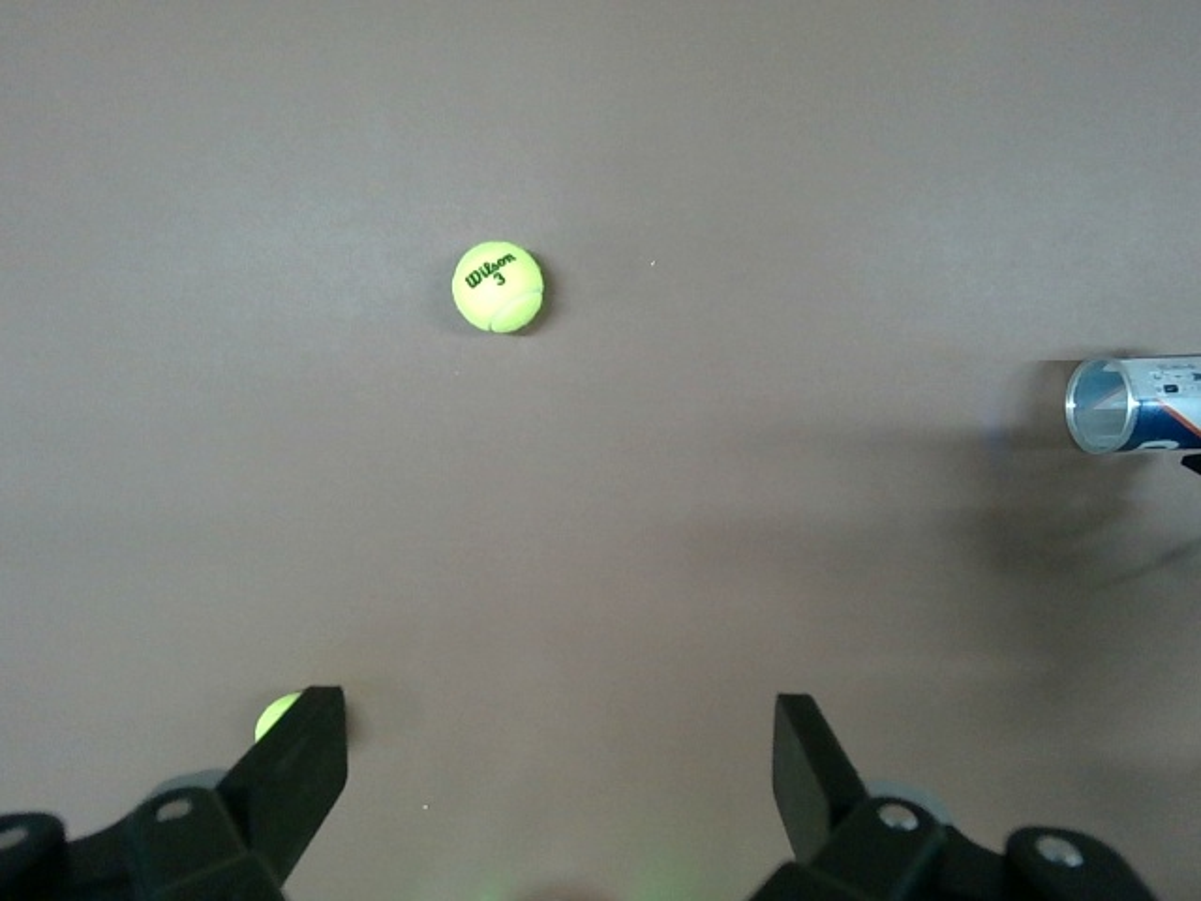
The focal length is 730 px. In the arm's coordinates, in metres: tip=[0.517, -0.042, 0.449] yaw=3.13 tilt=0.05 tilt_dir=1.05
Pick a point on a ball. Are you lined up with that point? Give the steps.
Ball: pixel (498, 286)
Where the gripper would land: (607, 462)
Error right in the picture ≈ -0.076 m
Error up in the picture ≈ 0.141 m
Picture right, in the arm's axes = (cos(yaw), sin(yaw)) = (cos(3.13), sin(3.13)) = (-1.000, 0.012)
Picture up, in the arm's axes = (-sin(yaw), cos(yaw)) = (-0.012, -1.000)
Move = error right × picture right + error up × picture up = -0.076 × (-1.000, 0.012) + 0.141 × (-0.012, -1.000) = (0.074, -0.142) m
Target = tip + move = (0.517, -0.042) + (0.074, -0.142) = (0.591, -0.184) m
Length of the move = √(0.074² + (-0.142)²) = 0.160 m
Lined up (within 0.02 m)? 0.160 ≥ 0.02, so no
